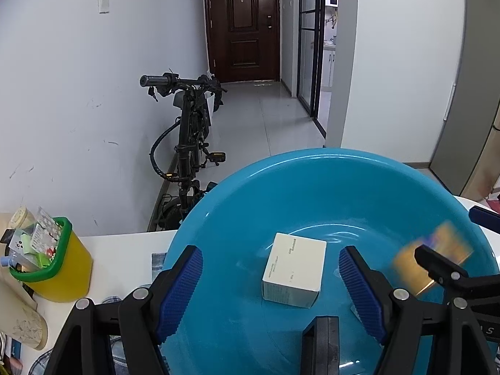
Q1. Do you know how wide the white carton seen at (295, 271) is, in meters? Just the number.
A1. 0.054

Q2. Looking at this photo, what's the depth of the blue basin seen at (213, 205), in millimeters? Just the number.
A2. 221

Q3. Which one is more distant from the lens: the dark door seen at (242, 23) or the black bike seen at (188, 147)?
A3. dark door

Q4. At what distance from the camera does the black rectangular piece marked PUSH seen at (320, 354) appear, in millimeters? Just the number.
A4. 134

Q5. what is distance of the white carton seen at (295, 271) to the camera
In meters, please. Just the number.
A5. 0.202

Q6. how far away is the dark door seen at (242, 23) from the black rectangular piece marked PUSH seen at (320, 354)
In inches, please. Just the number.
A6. 152.7

